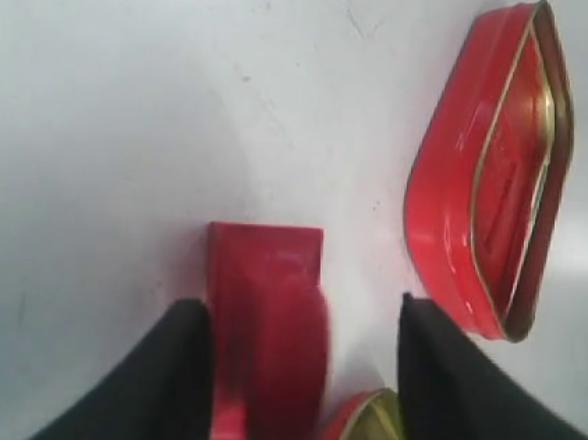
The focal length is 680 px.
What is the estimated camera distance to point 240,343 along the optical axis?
0.376ft

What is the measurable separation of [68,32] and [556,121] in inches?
10.03

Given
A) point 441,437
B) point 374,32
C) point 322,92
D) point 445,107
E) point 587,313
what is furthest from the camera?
point 587,313

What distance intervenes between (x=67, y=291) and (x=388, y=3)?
14.0cm

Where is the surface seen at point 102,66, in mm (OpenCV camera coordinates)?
(-35, -28, 123)

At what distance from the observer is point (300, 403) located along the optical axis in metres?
0.114

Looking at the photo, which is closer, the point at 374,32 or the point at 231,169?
the point at 231,169

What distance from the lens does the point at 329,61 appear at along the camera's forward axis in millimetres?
184

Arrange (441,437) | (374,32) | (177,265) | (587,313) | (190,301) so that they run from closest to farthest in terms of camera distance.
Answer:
(441,437), (190,301), (177,265), (374,32), (587,313)

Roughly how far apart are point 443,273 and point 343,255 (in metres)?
0.046

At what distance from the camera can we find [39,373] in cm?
11.7

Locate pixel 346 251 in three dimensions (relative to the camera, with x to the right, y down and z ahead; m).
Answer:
(0.015, 0.009, 0.195)

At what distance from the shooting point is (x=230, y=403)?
118 millimetres

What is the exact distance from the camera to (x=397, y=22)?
217 mm

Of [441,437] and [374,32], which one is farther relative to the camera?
[374,32]

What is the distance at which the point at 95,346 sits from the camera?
0.125 metres

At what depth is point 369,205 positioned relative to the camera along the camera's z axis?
0.673 feet

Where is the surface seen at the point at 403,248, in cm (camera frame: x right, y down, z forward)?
(3.6, 0.9, 22.4)

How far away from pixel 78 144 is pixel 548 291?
307 millimetres

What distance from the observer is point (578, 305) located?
425 millimetres

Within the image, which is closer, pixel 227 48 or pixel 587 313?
pixel 227 48

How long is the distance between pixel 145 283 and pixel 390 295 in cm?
10.4

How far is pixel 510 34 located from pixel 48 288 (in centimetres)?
19.9
